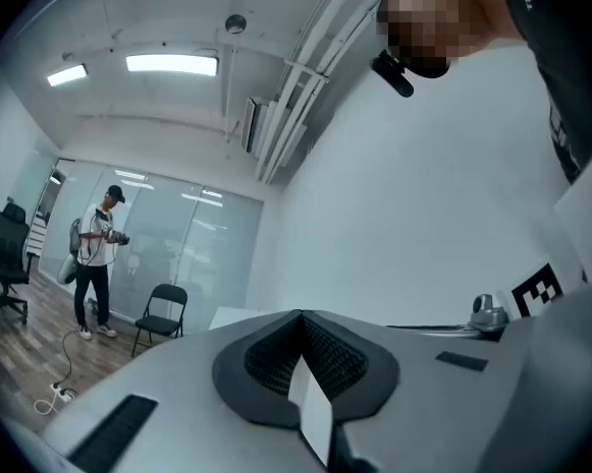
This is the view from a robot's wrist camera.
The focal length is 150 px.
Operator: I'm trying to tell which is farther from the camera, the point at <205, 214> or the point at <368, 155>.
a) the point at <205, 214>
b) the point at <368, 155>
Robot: a
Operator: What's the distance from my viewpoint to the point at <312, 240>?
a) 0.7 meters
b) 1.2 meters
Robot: b
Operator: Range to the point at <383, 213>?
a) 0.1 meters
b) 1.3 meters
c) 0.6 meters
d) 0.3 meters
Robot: c
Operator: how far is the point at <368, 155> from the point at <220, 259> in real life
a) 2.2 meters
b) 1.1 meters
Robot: a
